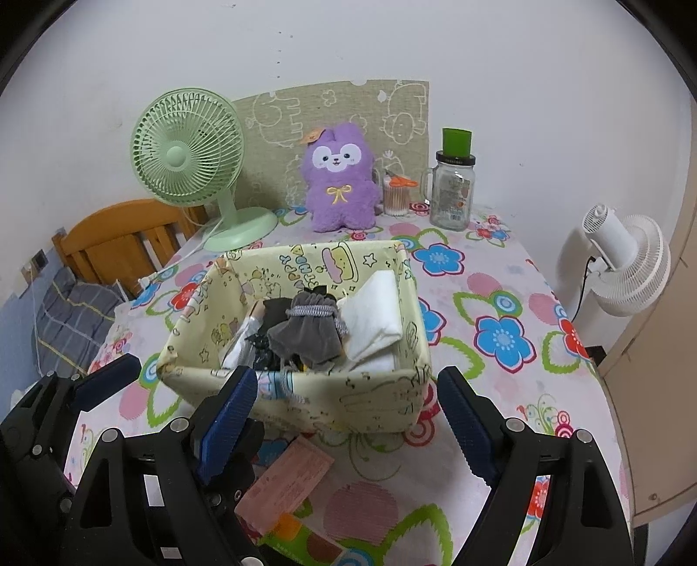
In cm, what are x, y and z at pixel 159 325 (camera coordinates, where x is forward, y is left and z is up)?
(33.7, 28.6, -4.2)

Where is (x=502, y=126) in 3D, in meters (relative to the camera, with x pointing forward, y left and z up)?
(0.423, -0.342, 0.377)

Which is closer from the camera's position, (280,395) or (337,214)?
(280,395)

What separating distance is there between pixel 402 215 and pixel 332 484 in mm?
484

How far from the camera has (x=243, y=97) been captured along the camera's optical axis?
0.43 meters

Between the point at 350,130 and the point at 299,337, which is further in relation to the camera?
the point at 350,130

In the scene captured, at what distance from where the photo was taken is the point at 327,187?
45.1 centimetres

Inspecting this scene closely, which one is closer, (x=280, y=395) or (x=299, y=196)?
(x=280, y=395)

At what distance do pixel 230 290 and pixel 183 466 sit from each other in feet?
0.80

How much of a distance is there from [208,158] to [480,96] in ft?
1.77

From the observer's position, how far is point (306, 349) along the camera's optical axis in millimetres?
192

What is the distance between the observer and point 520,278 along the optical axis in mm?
349

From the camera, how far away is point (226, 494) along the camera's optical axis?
67mm

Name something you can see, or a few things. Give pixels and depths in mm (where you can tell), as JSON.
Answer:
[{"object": "grey drawstring pouch", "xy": [309, 331], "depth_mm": 197}, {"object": "white fan", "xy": [623, 261]}, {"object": "pink paper slip", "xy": [283, 483], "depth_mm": 173}, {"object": "yellow printed fabric basket", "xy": [349, 401], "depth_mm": 158}, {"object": "purple plush toy", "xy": [342, 183], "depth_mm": 446}, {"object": "folded white cloth", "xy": [375, 318], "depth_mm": 210}]

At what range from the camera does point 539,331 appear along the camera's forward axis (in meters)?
0.27

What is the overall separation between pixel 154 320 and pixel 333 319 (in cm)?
32.8

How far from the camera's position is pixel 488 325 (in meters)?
0.29

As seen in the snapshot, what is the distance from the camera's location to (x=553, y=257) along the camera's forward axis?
0.61 m
